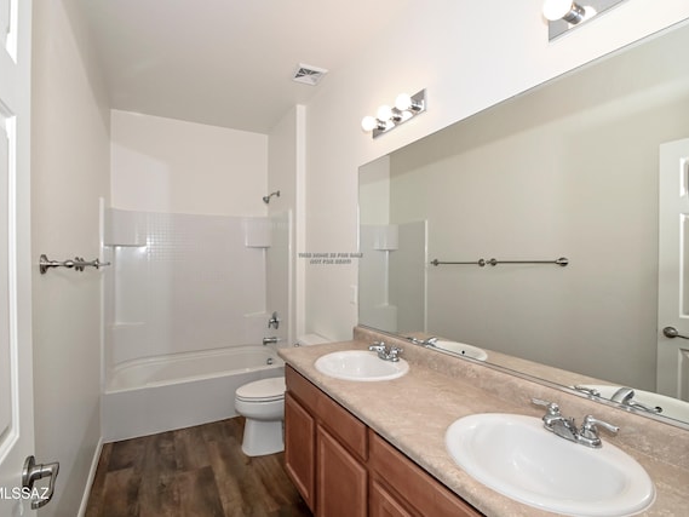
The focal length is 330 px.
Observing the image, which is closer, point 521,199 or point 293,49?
point 521,199

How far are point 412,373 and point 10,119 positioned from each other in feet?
4.96

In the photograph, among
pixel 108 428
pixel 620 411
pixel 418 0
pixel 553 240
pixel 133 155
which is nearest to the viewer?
pixel 620 411

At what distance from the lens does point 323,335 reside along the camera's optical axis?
252 centimetres

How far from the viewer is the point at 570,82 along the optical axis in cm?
111

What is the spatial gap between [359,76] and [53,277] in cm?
193

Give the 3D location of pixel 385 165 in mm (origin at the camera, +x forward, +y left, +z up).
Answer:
(1922, -232, 534)

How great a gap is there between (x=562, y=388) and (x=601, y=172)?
2.24ft

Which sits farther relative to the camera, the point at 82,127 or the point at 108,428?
the point at 108,428

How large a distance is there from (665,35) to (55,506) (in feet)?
8.37

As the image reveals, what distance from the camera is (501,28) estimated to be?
4.15ft

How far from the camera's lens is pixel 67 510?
1.44 meters

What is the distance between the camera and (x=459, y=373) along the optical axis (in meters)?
1.40

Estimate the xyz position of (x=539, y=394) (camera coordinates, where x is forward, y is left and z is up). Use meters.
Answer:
(1.11, -0.63, -0.44)

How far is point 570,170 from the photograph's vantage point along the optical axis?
45.1 inches

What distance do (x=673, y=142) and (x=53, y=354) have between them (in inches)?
84.7

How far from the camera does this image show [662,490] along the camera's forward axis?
0.75m

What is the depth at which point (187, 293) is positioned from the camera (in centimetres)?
326

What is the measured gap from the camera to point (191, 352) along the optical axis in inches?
128

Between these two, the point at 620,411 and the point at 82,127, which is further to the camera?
the point at 82,127

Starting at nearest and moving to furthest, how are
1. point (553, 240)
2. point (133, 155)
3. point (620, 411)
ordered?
point (620, 411) < point (553, 240) < point (133, 155)

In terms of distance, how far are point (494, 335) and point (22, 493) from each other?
145 centimetres

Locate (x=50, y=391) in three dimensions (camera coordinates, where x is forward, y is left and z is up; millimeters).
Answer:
(1222, 1120, -507)
